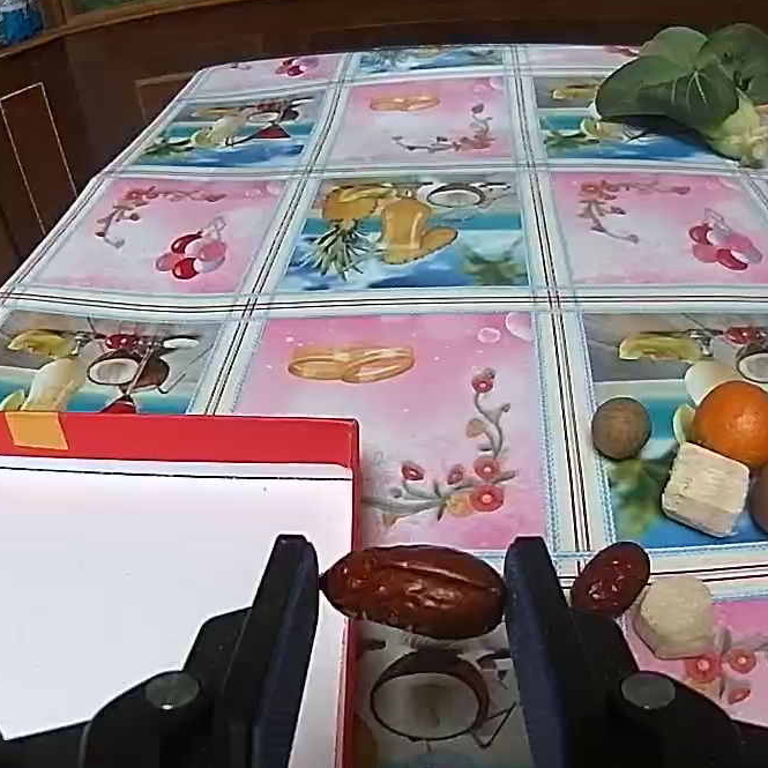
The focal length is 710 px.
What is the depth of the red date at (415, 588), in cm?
12.0
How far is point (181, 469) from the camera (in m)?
0.249
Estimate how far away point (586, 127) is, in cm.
48.4
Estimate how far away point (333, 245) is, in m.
0.380
